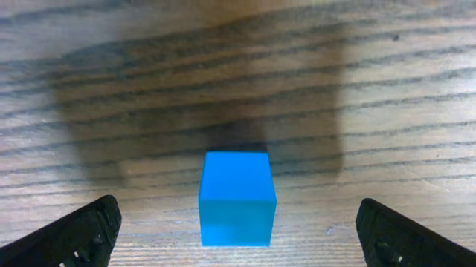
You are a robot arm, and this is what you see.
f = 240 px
[request] Checking: how far is the blue cube at <236, 196> from my camera right now?
[reply] 8.0 cm
[request] the blue cube at <236, 196> how wide
[reply] 2.5 cm
